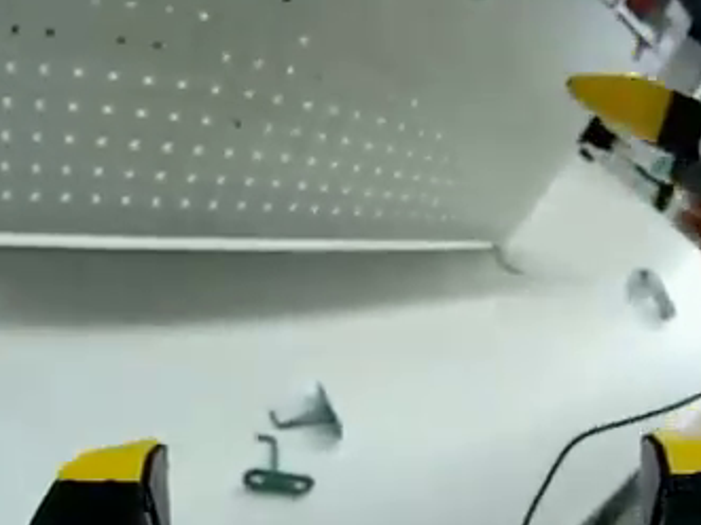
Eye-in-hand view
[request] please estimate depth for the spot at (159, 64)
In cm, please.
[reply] It's 26.6 centimeters away.
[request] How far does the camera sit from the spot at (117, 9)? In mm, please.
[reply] That's 224 millimeters.
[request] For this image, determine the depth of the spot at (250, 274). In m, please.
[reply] Around 0.405 meters.
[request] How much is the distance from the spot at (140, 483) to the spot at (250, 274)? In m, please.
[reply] 0.325 meters or so.
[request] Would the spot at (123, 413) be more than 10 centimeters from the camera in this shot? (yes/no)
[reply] yes
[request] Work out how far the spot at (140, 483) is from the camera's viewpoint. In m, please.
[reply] It's roughly 0.086 meters from the lens.
